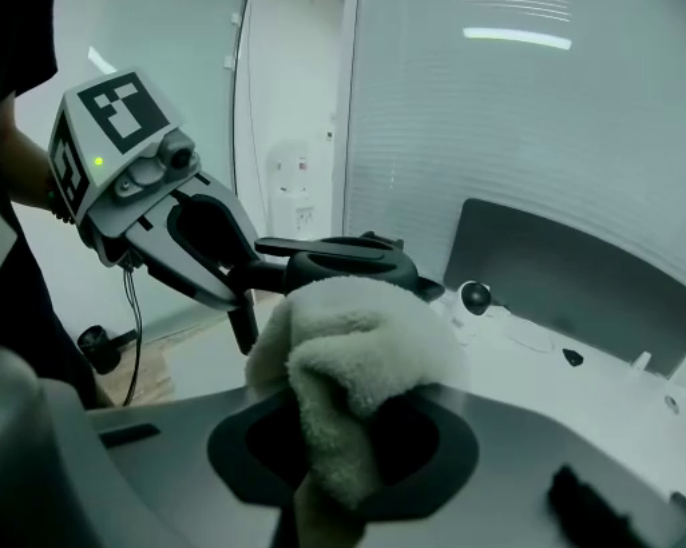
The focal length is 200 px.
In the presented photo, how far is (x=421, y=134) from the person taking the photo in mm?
447

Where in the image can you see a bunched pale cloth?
[349, 360]

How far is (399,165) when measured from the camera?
20.31 inches

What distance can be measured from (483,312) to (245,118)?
1832mm

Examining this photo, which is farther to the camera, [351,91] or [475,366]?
[351,91]

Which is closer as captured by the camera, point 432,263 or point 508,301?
point 508,301

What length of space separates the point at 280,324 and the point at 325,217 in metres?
2.027

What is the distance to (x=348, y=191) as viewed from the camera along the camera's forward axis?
2.132 feet

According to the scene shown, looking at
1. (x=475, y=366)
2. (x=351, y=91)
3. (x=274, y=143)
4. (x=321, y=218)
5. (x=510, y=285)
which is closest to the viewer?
(x=475, y=366)

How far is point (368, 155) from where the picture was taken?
0.562 metres

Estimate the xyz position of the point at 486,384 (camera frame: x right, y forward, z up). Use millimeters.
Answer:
(235, 266, -183)

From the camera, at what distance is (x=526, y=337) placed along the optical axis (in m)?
0.351

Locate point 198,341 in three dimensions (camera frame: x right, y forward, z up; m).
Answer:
(-0.268, 0.320, -0.126)

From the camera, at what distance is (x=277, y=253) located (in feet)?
0.465

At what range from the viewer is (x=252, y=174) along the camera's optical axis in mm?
1463

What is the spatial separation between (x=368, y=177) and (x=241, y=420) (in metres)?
0.648

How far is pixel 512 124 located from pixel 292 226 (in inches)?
67.40

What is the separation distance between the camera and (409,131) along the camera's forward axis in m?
0.463
